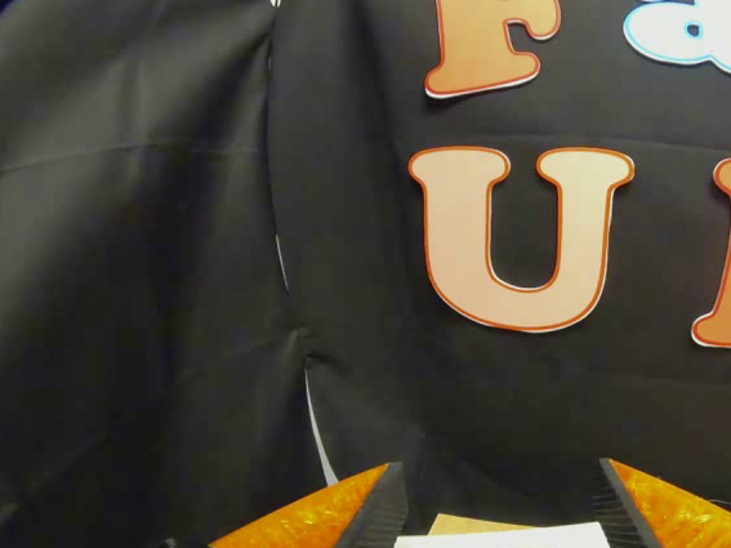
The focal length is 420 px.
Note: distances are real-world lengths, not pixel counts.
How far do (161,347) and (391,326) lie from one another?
0.431 m

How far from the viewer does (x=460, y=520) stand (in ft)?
2.041

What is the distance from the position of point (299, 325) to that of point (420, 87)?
563mm

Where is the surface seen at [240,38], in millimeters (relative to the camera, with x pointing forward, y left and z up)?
(678, 298, 523)

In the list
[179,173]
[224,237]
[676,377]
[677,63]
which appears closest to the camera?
[677,63]

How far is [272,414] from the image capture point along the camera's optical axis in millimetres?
775

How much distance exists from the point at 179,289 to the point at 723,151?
0.824 metres

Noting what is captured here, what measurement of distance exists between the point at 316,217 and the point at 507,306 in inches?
15.87

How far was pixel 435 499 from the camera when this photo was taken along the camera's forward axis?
855mm

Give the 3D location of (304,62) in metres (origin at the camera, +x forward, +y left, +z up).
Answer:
(0.734, 0.158, 0.477)

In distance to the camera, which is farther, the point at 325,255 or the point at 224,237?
the point at 325,255

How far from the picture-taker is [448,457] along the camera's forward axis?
2.532 ft

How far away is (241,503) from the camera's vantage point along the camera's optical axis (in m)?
0.656

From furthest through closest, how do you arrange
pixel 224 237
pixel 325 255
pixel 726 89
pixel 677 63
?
pixel 325 255 > pixel 224 237 > pixel 677 63 > pixel 726 89

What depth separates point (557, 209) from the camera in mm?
526

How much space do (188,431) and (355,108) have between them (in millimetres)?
693

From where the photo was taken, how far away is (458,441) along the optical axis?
2.422 feet

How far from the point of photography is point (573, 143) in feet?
1.610

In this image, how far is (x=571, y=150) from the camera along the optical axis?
49.0 cm

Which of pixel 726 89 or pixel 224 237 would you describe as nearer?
pixel 726 89

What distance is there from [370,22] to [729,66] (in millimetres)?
616

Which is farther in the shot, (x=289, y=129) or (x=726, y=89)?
(x=289, y=129)

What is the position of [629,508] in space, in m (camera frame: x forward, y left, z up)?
(0.082, -0.070, -0.078)
